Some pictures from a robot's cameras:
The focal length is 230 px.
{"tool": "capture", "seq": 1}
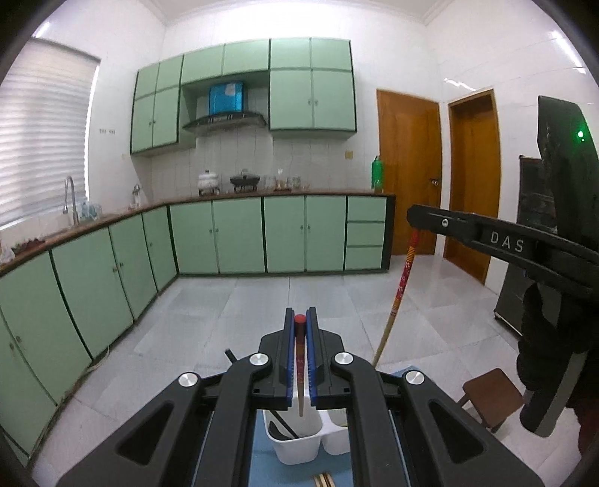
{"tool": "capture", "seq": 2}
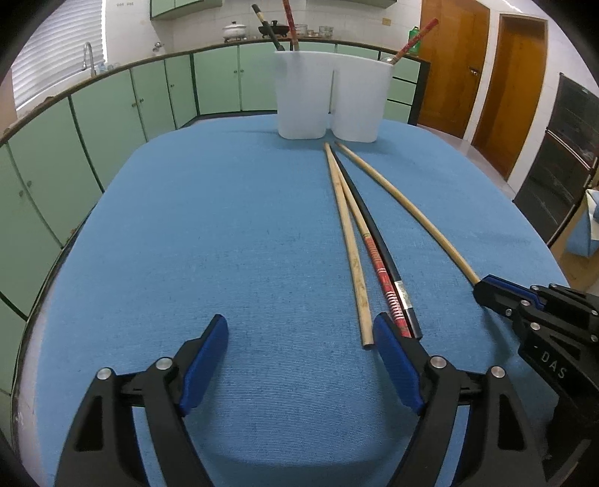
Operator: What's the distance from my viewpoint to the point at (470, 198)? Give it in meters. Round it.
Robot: ~0.2 m
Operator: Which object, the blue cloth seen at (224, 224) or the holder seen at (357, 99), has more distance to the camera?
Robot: the holder
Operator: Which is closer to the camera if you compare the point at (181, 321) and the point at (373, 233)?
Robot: the point at (181, 321)
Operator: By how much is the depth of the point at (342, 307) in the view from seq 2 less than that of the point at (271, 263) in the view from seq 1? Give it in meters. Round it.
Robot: 2.0 m
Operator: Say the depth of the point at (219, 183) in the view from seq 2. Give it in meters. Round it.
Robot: ~0.2 m
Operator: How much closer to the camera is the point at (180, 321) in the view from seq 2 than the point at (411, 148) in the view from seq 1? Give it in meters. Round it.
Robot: 2.1 m
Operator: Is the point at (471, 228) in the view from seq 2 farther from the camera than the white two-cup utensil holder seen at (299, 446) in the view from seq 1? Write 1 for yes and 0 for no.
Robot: 0
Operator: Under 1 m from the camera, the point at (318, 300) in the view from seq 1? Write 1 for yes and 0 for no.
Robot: 0
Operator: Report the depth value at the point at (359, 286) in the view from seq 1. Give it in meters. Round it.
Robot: ~1.9 m
